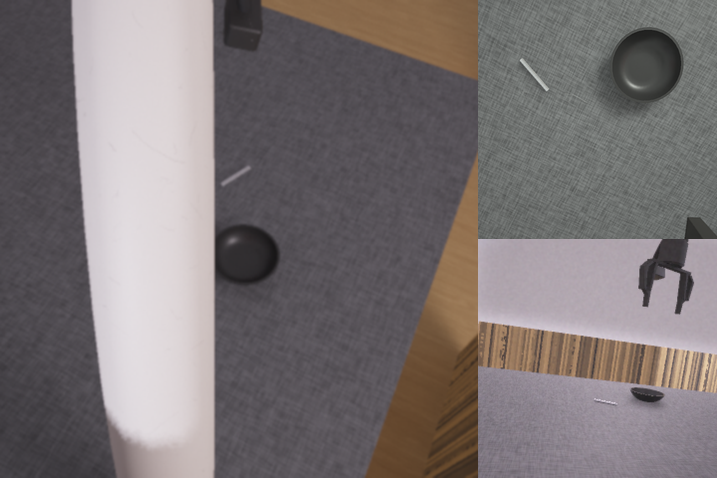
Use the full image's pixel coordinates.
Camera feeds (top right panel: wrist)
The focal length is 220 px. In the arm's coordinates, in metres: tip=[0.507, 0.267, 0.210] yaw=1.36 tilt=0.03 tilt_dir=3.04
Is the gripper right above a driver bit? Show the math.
Driver bit: at (534, 75)
Going straight down, the gripper lands at: (581, 123)
Offset right in the image ≈ -0.066 m
Offset up in the image ≈ 0.066 m
Image right, in the arm's axes = (cos(yaw), sin(yaw)) = (cos(1.36), sin(1.36)) = (0.209, 0.978)
Image up, in the arm's axes = (-sin(yaw), cos(yaw)) = (-0.978, 0.209)
Move = offset right · image right + offset up · image up = -0.066 · (0.209, 0.978) + 0.066 · (-0.978, 0.209) = (-0.078, -0.051) m
Target = tip + move = (0.507, 0.267) + (-0.078, -0.051) = (0.429, 0.216) m
Distance to move = √((-0.078)² + (-0.051)²) = 0.093 m
Lined up (within 0.02 m)? 0.093 ≥ 0.02, so no
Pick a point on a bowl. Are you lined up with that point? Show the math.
Bowl: at (646, 65)
Going straight down, the gripper lands at: (581, 123)
Offset right in the image ≈ 0.087 m
Offset up in the image ≈ 0.083 m
Image right, in the arm's axes = (cos(yaw), sin(yaw)) = (cos(1.36), sin(1.36)) = (0.209, 0.978)
Image up, in the arm's axes = (-sin(yaw), cos(yaw)) = (-0.978, 0.209)
Move = offset right · image right + offset up · image up = 0.087 · (0.209, 0.978) + 0.083 · (-0.978, 0.209) = (-0.063, 0.102) m
Target = tip + move = (0.507, 0.267) + (-0.063, 0.102) = (0.444, 0.369) m
Distance to move = √((-0.063)² + 0.102²) = 0.120 m
Lined up (within 0.02 m)? 0.120 ≥ 0.02, so no
